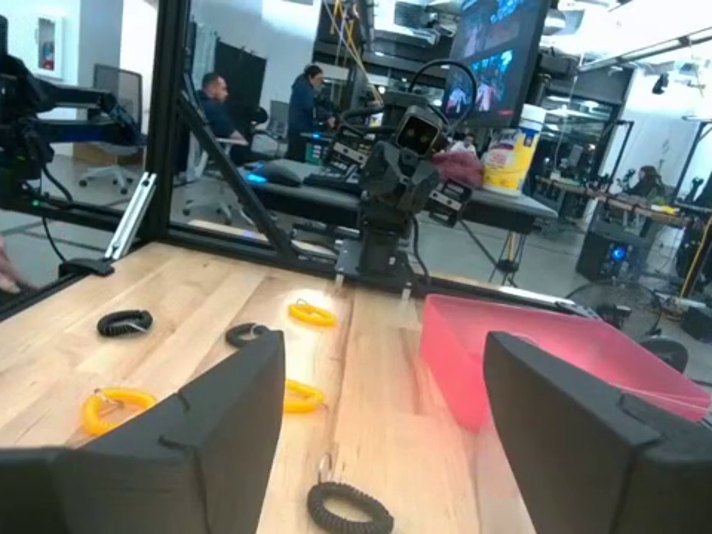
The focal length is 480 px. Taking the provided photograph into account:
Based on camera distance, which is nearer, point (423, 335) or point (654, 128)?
point (423, 335)

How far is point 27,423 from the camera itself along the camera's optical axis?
0.331 meters

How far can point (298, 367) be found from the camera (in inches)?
19.24

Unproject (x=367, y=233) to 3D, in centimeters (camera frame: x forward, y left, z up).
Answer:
(75.7, -1.7, 5.2)

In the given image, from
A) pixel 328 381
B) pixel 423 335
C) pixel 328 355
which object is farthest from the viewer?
pixel 423 335

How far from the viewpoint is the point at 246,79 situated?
180.44 inches

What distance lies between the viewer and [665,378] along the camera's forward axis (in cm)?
51.9

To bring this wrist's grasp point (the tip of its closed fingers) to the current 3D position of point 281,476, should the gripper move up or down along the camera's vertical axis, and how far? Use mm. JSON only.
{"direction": "down", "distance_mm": 131}

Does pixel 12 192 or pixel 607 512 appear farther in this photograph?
pixel 12 192

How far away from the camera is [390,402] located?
462mm

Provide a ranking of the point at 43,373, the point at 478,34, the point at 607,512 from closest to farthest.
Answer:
1. the point at 607,512
2. the point at 43,373
3. the point at 478,34

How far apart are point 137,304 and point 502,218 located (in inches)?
31.54

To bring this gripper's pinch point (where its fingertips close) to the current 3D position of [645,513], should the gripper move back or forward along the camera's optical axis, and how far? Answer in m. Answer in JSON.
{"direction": "back", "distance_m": 0.050}

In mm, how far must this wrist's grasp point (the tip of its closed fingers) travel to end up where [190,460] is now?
61

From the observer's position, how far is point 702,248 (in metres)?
3.881

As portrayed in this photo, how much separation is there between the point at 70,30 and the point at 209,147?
462.4 cm

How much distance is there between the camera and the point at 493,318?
1.998 ft

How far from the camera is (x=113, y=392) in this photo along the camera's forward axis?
375mm

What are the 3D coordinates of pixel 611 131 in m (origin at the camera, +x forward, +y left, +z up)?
(5.020, -2.656, 1.409)

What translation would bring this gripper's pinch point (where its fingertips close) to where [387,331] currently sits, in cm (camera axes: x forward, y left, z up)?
(51.2, -3.3, -6.4)

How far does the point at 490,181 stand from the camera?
1.176 meters

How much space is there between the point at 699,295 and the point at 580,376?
489.2cm

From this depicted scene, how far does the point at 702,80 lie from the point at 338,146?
17.888ft

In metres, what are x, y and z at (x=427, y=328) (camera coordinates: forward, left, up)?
(0.566, -0.084, -0.072)

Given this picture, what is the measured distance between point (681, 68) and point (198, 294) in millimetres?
5624

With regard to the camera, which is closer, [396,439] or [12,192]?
[396,439]

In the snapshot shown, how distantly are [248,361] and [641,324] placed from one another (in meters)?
3.261
